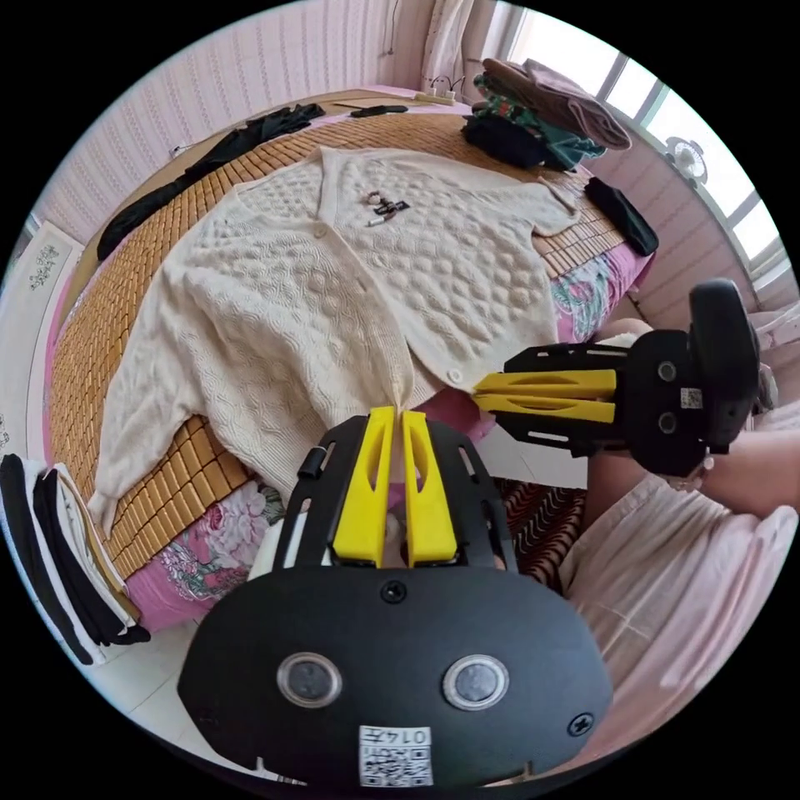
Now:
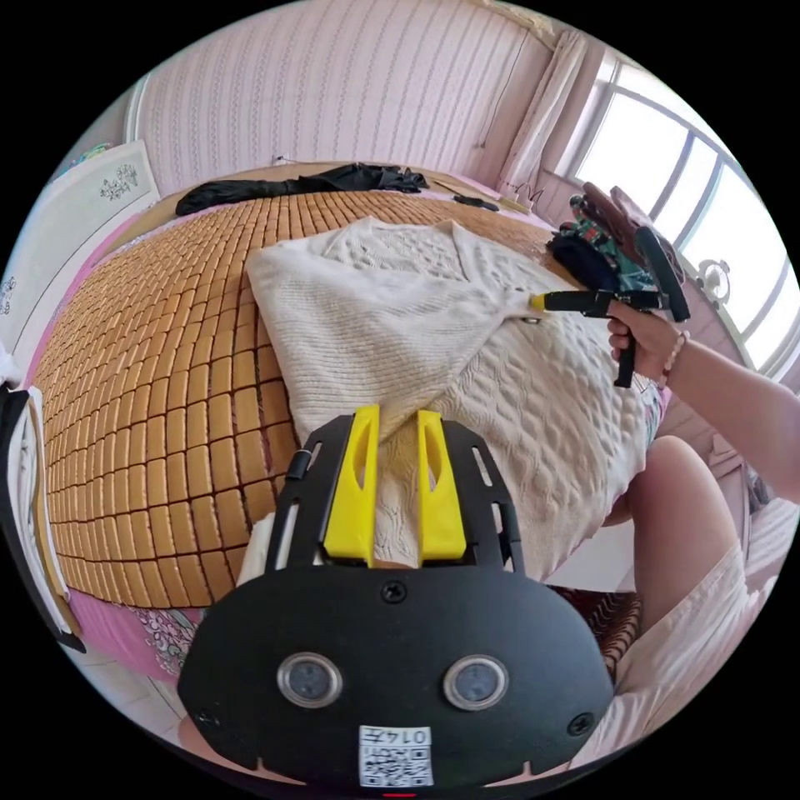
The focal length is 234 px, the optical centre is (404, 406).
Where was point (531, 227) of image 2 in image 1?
[447, 117]
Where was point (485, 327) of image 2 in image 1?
[311, 256]
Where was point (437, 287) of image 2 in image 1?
[277, 234]
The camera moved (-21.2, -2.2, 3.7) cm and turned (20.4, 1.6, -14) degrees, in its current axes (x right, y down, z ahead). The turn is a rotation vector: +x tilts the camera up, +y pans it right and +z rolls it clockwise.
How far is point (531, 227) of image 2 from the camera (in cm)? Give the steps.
In image 1: (447, 117)
Lens distortion: too large to triangulate
Depth ≈ 93.9 cm
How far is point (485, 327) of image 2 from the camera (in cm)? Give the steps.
In image 1: (311, 256)
Lens distortion: too large to triangulate
Depth ≈ 30.4 cm
